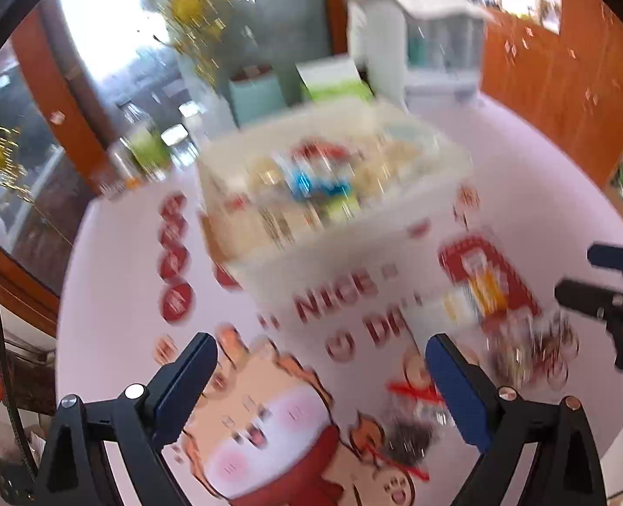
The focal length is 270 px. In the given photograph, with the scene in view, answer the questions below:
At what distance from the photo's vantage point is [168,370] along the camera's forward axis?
7.8cm

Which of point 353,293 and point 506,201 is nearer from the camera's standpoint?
point 353,293

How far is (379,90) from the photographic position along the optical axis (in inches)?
19.82

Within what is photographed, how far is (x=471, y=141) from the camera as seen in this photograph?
42.4cm

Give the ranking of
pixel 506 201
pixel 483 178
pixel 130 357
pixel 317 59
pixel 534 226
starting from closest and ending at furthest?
pixel 130 357 < pixel 534 226 < pixel 506 201 < pixel 483 178 < pixel 317 59

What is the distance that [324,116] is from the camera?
398mm

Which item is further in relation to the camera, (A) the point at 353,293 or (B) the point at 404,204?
(A) the point at 353,293

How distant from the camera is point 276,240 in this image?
0.25 meters

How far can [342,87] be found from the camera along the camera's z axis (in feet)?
1.53

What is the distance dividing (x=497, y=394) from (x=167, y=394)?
0.347 ft

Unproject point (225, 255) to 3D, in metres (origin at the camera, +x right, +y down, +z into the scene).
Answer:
(-0.073, 0.002, 0.220)

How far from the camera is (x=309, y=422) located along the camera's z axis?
215mm

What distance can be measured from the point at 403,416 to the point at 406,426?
11 millimetres

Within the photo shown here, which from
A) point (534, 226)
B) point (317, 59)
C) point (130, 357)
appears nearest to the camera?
point (130, 357)

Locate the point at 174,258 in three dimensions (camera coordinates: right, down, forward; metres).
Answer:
(-0.198, 0.007, 0.353)

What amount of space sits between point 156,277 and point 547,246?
569 millimetres

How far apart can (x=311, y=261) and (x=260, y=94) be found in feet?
1.18

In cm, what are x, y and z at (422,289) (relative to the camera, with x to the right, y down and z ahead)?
(12.2, 4.0, 27.6)

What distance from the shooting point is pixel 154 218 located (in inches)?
16.41

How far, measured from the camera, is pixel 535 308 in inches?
9.17

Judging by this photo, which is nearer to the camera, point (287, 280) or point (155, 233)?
point (287, 280)

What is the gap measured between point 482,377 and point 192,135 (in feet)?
1.92

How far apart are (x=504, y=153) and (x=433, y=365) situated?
19.94 inches
